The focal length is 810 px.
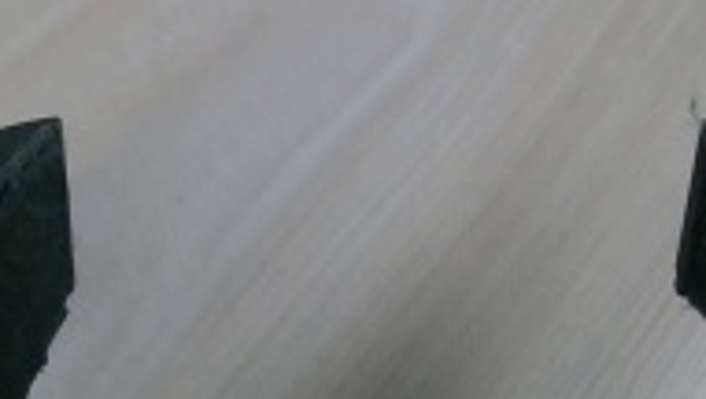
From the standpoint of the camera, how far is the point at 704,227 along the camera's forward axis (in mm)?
97

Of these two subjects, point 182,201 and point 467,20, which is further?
point 467,20

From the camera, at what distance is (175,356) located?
14.4 cm

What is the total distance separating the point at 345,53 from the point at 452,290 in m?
0.06

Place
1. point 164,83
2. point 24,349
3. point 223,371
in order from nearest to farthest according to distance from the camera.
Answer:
point 24,349, point 223,371, point 164,83

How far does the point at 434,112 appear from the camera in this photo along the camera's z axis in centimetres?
16.6

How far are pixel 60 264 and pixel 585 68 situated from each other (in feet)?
0.40

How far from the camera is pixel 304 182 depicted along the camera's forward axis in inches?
6.24

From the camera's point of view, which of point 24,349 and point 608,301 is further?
point 608,301

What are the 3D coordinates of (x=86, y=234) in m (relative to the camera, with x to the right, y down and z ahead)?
(-0.051, 0.007, 0.152)

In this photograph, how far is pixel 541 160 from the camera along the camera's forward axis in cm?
16.3

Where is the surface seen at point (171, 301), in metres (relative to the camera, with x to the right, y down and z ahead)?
(-0.033, 0.018, 0.148)

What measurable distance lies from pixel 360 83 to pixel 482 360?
6.1 centimetres

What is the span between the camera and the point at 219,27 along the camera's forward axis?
0.566ft

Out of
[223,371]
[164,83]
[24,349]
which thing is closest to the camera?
[24,349]

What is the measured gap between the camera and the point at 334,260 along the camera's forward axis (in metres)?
0.15

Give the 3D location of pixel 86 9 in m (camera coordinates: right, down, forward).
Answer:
(-0.059, -0.042, 0.172)

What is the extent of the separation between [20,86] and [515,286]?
4.26 inches

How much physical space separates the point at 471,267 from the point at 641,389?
0.04 metres

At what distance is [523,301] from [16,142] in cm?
9.7

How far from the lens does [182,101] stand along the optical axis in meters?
0.16

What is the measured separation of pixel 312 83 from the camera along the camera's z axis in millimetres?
168

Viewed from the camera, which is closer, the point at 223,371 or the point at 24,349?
the point at 24,349
